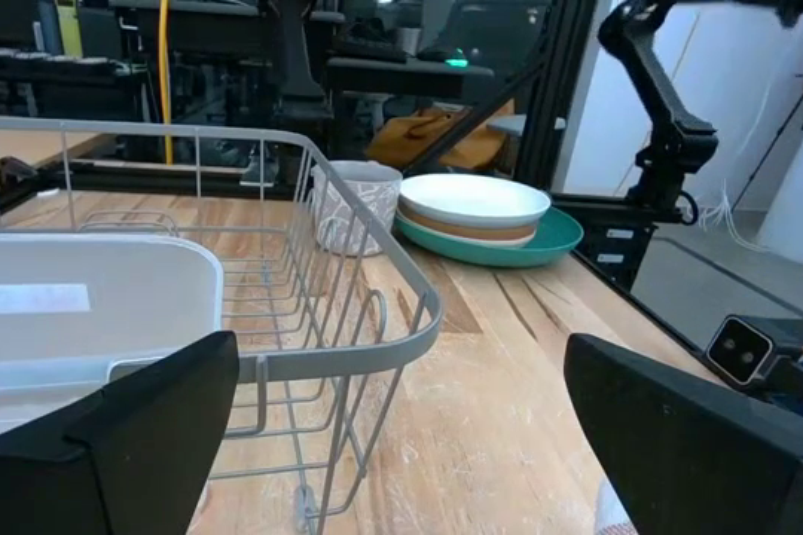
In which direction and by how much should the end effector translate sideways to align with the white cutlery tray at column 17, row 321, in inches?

left by 4.8

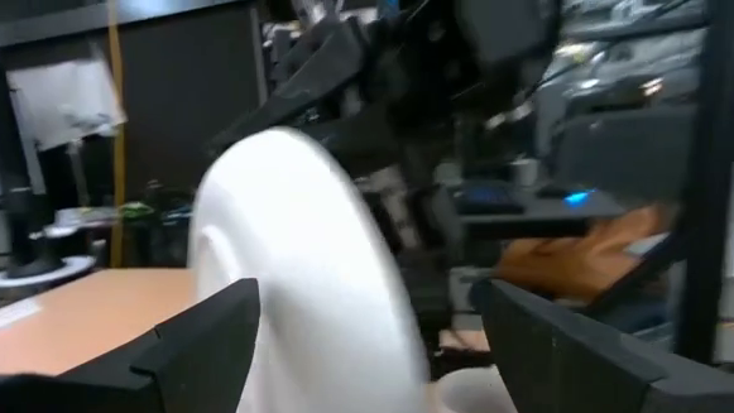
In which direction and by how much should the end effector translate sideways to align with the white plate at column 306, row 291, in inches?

left by 0.7

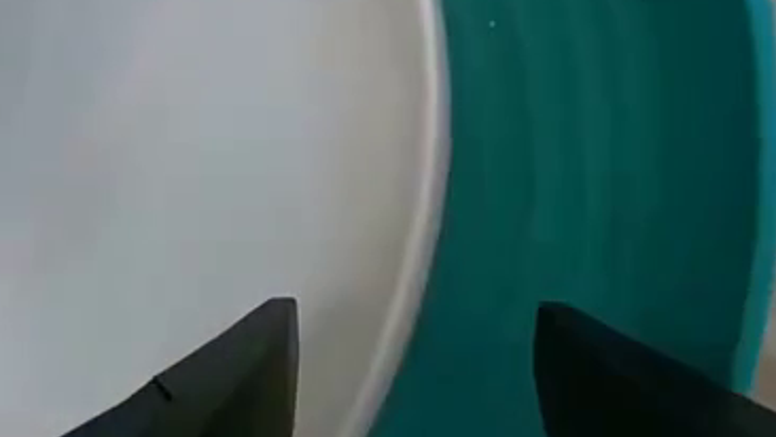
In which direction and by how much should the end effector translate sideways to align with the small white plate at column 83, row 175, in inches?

left by 2.8

